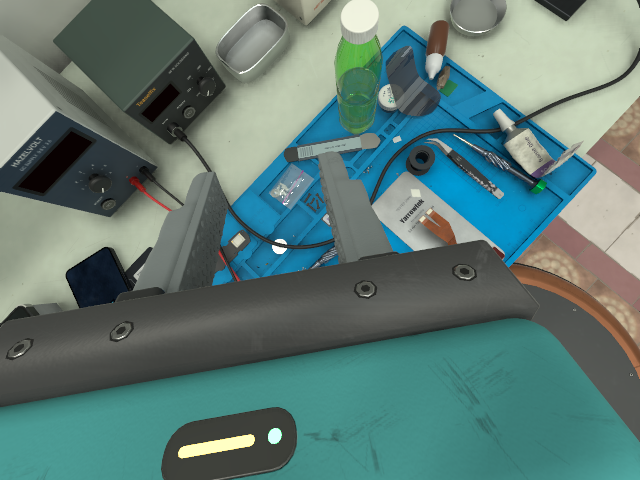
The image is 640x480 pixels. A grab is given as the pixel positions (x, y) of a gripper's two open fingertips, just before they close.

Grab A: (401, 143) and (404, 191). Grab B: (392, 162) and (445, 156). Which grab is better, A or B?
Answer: B

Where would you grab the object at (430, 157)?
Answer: [[400, 153], [437, 172]]

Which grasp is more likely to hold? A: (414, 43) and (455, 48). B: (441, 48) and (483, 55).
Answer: A

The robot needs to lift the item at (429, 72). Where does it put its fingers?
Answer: [[421, 30], [444, 80]]

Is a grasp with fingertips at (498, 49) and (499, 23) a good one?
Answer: No

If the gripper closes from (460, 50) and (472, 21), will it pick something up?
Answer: Yes

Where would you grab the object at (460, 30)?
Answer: [[459, 44], [469, 25]]

